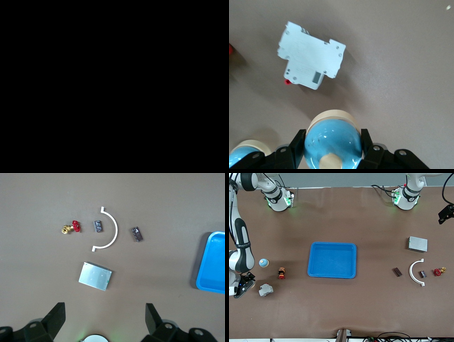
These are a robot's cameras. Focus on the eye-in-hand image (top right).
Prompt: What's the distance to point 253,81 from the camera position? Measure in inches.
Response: 8.1 in

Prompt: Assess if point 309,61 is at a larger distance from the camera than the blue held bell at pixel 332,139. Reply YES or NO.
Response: YES

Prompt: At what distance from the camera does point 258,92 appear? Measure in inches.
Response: 8.2 in

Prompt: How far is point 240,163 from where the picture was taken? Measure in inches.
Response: 3.8 in

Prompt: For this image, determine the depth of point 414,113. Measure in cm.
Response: 21.7 cm

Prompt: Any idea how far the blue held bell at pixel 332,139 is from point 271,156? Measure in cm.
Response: 5.1 cm

